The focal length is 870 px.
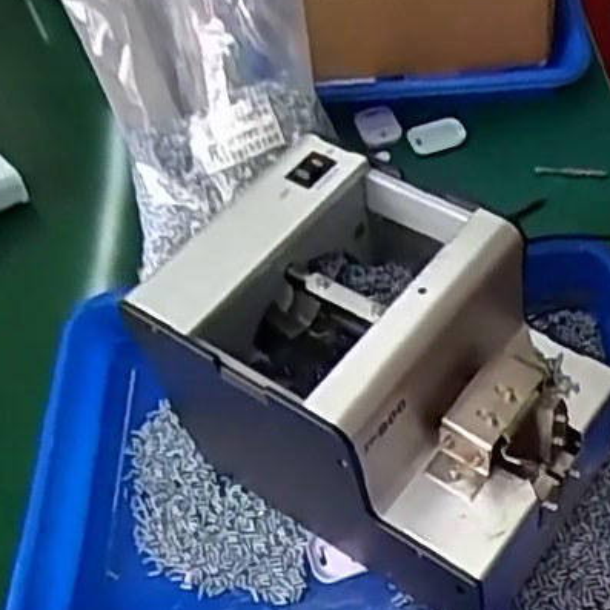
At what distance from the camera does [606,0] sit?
1493mm

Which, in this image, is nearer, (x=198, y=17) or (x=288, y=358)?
(x=288, y=358)

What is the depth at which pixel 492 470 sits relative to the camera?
36.4cm

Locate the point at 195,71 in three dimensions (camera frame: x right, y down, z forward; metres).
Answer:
(-0.058, -0.131, 0.529)

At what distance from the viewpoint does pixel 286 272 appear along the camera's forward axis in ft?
1.304

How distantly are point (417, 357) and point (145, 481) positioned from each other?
0.207 m

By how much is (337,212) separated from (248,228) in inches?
1.71

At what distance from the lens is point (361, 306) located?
1.224 ft

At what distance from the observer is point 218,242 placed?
0.386 metres

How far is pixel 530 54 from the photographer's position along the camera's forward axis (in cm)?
66.7

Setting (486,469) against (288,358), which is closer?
(486,469)

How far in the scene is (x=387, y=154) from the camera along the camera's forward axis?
629mm

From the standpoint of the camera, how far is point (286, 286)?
404mm

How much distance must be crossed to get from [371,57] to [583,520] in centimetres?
38.4

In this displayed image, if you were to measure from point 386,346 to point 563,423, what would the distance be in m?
0.092

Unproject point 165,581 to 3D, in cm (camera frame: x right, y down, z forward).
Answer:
(-6.9, 14.1, 44.8)

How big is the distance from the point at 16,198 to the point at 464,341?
0.386 m

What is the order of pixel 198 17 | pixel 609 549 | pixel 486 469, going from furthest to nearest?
pixel 198 17
pixel 609 549
pixel 486 469

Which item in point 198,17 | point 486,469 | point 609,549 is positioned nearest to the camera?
point 486,469

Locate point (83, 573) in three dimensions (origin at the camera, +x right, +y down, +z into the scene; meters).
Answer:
(-0.110, 0.137, 0.454)

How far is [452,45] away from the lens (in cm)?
64.9

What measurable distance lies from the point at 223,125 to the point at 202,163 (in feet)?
0.092
